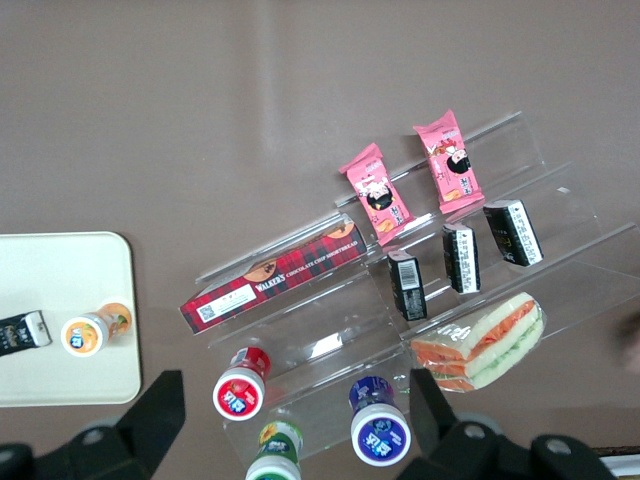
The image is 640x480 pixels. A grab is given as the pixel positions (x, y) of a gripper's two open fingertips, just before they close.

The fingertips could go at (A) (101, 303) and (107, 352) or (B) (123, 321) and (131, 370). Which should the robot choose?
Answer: A

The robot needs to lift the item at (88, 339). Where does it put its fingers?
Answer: [[82, 306], [110, 352]]

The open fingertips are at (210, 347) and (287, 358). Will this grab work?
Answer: No

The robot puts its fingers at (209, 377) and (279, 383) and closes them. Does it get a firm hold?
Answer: Yes

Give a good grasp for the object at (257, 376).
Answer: [[214, 370], [273, 397]]

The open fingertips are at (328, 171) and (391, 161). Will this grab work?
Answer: Yes

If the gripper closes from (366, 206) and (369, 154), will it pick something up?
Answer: No

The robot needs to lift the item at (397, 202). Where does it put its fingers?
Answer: [[346, 198], [391, 169]]

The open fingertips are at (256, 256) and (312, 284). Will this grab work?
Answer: Yes

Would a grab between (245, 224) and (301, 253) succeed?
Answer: No

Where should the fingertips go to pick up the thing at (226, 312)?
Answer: [[264, 253], [286, 296]]

